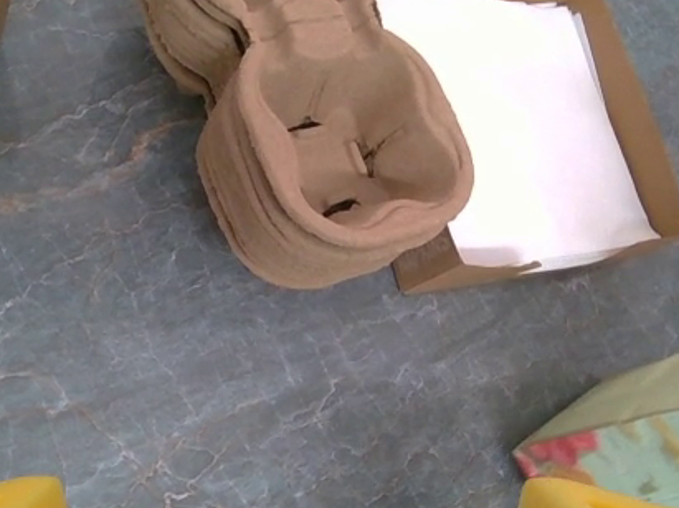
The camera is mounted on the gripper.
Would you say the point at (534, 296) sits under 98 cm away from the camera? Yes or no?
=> Yes.
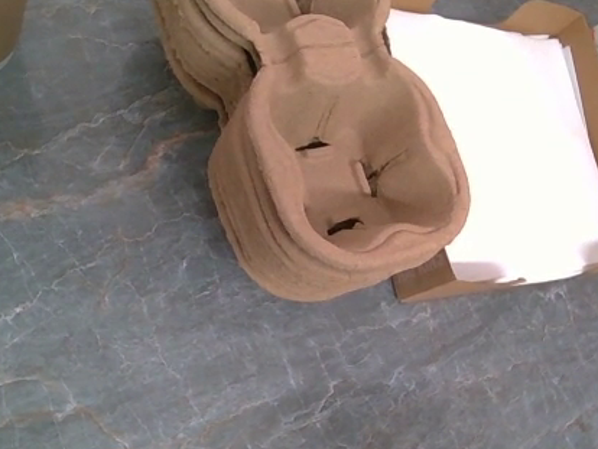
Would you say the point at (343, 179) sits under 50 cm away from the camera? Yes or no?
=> Yes.
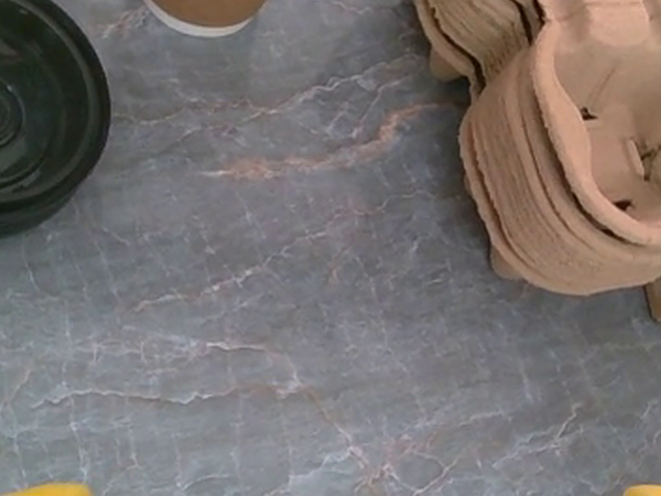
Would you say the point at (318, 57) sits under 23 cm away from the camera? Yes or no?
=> No.
